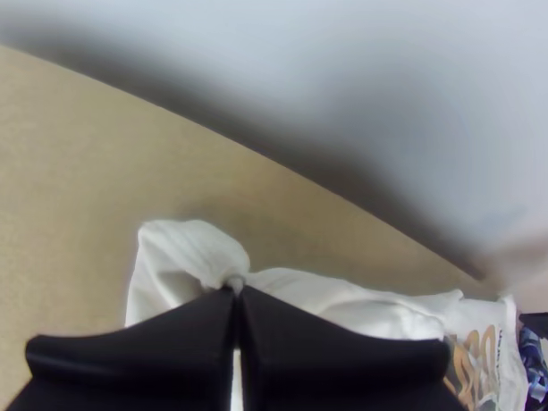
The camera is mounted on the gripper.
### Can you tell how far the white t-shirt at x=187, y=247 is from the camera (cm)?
About 14.0 cm from the camera.

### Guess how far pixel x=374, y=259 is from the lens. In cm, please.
Close to 23.7 cm.

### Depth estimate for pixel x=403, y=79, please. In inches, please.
Roughly 12.9 in from the viewpoint.

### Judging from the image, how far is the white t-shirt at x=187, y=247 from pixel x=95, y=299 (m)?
Roughly 0.050 m in a straight line.

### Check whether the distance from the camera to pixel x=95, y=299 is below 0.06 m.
no

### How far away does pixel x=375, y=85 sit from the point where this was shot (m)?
Around 0.341 m.

